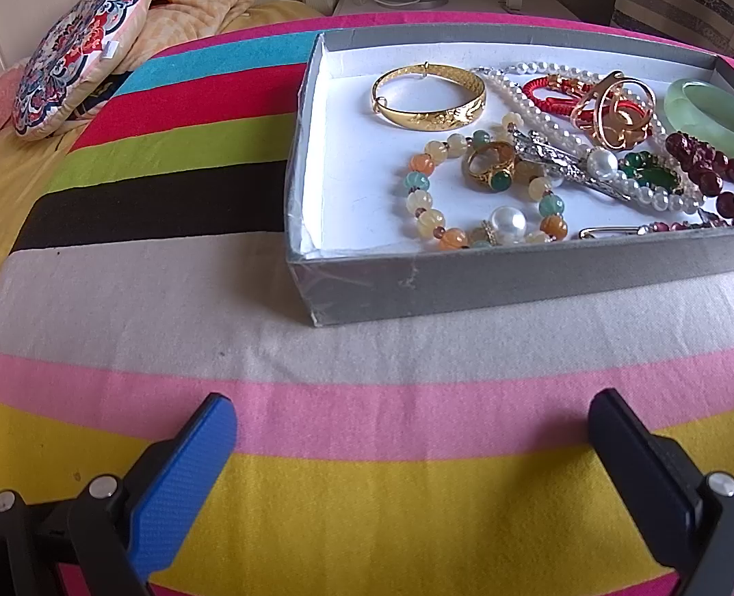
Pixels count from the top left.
**Question:** Which has the larger depth value, the spot at pixel (x=416, y=88) or the spot at pixel (x=316, y=278)?
A. the spot at pixel (x=316, y=278)
B. the spot at pixel (x=416, y=88)
**Answer:** B

**Question:** How far is the spot at pixel (x=284, y=314) from the spot at pixel (x=63, y=387)?
A. 9.6 centimetres
B. 4.7 centimetres
**Answer:** A

**Question:** distance from camera to the spot at pixel (x=63, y=387)?
A. 25.3 centimetres
B. 97.5 centimetres
C. 12.9 centimetres
D. 49.7 centimetres
**Answer:** C

**Question:** What's the camera's distance to the spot at pixel (x=581, y=169)?
A. 15.1 centimetres
B. 1.4 centimetres
C. 6.9 centimetres
D. 3.1 centimetres
**Answer:** A

**Question:** Which object has the greater depth, the spot at pixel (x=223, y=309) or the spot at pixel (x=189, y=186)?
A. the spot at pixel (x=189, y=186)
B. the spot at pixel (x=223, y=309)
**Answer:** A

**Question:** Distance between the spot at pixel (x=316, y=278) and the spot at pixel (x=223, y=309) please
A. 4.8 centimetres
B. 8.6 centimetres
**Answer:** A

**Question:** In this picture, how far from the camera is the spot at pixel (x=284, y=314)?
A. 13.9 centimetres
B. 8.6 centimetres
**Answer:** A

